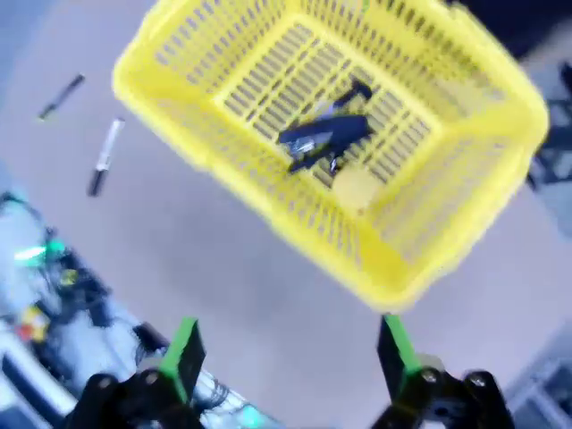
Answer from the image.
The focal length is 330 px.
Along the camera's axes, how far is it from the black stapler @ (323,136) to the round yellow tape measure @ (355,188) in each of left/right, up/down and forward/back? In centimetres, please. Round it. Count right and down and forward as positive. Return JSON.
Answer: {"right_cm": 5, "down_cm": 6, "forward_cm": 4}
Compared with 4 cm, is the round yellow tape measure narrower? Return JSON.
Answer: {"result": false}
